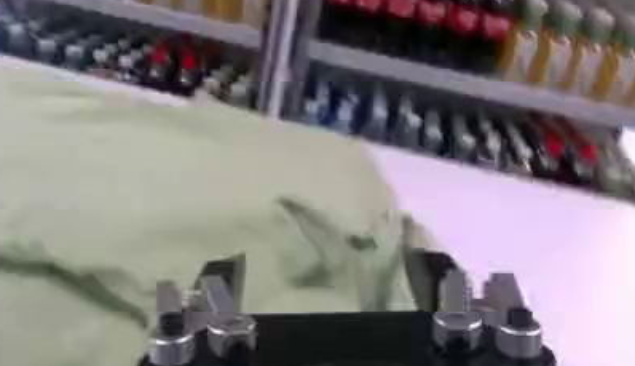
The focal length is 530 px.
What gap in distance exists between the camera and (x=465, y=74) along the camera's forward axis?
1171 millimetres

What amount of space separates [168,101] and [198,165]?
14.8 centimetres

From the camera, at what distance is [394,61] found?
1.174 m

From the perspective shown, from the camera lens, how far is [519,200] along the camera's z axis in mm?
491

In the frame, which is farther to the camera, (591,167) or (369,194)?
(591,167)

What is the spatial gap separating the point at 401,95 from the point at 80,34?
89.0 cm

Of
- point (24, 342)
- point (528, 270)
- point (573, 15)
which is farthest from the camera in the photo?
point (573, 15)

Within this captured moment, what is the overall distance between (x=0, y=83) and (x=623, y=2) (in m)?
1.515

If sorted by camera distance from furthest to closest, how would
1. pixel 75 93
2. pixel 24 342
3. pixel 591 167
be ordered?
pixel 591 167 > pixel 75 93 > pixel 24 342

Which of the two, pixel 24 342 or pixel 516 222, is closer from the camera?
pixel 24 342

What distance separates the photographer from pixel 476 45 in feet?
3.902

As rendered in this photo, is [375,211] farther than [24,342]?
Yes

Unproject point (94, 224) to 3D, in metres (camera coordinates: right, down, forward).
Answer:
(-0.140, 0.026, 0.332)

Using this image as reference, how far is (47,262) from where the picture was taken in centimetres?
29.2

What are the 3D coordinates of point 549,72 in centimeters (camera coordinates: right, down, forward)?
(52.2, -24.7, 117.4)

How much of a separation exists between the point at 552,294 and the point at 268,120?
0.307 meters

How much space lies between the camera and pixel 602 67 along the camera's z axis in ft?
3.817

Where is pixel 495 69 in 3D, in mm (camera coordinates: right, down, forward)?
(412, -263, 1212)

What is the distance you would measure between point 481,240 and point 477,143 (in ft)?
3.050

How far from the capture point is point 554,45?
1.144m

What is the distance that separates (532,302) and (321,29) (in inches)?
38.19

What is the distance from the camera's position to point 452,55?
1.209 metres

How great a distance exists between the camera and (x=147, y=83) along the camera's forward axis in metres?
1.295
